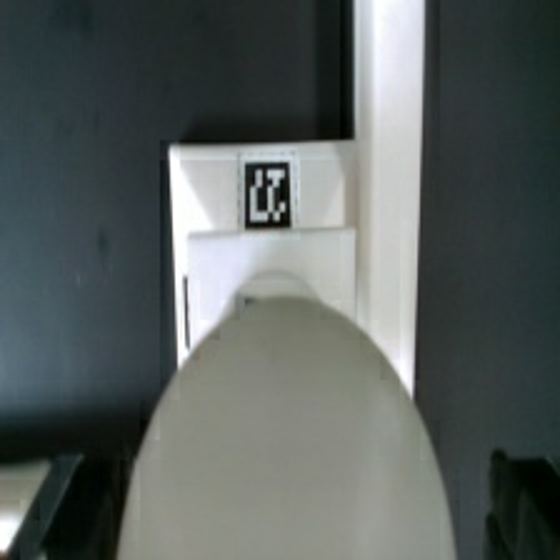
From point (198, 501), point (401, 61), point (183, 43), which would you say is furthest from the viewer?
point (183, 43)

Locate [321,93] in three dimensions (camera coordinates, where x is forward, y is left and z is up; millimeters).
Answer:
(191, -18, 49)

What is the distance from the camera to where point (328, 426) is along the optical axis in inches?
2.80

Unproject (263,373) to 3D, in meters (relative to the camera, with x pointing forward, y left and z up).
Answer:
(0.073, 0.004, -0.010)

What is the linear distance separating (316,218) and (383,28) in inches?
2.09

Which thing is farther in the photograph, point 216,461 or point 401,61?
point 401,61

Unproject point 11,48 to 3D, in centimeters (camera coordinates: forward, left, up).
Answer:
(17.8, 12.3, 5.8)

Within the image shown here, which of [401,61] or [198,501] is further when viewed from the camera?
[401,61]

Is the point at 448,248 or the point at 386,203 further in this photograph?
the point at 448,248

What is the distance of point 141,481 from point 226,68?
0.448ft

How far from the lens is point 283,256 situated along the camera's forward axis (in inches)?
5.34

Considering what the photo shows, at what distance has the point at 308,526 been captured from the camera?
0.223 ft

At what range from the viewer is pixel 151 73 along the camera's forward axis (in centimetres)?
18.4

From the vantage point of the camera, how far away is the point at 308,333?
0.075 metres

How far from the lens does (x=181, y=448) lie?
71 millimetres

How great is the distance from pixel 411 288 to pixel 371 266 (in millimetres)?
19

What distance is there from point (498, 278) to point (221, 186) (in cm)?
14.6

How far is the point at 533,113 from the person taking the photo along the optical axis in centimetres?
19.9

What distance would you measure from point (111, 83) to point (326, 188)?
103mm

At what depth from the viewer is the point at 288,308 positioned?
3.01 inches

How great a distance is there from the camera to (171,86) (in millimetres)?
185

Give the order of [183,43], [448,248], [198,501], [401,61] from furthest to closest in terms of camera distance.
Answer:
[448,248], [183,43], [401,61], [198,501]

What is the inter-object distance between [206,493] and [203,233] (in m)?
0.072
